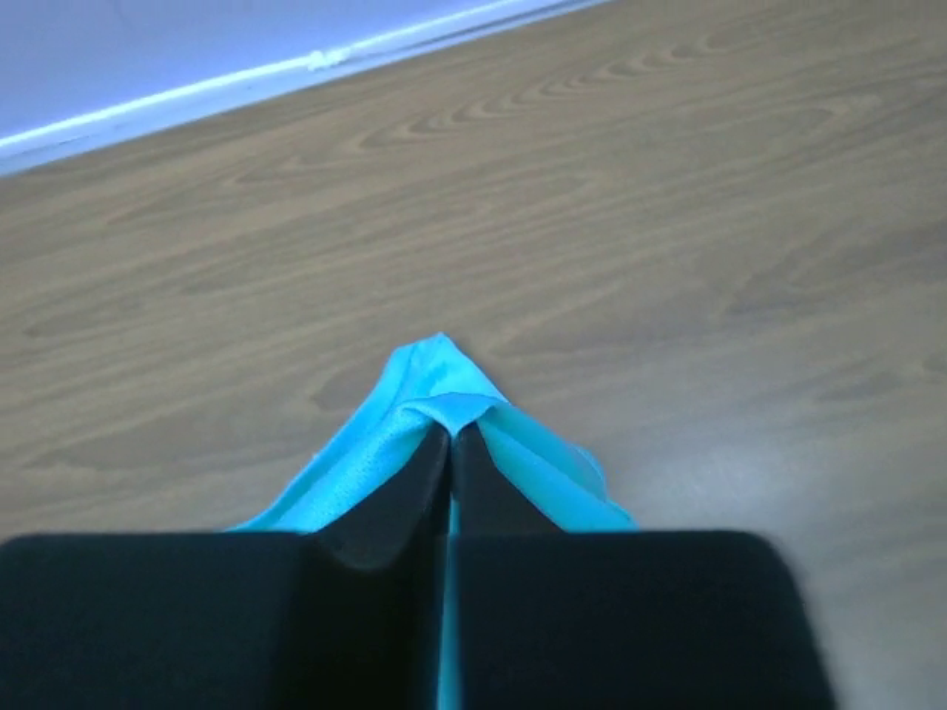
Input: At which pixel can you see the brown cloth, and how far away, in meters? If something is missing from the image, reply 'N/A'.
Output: N/A
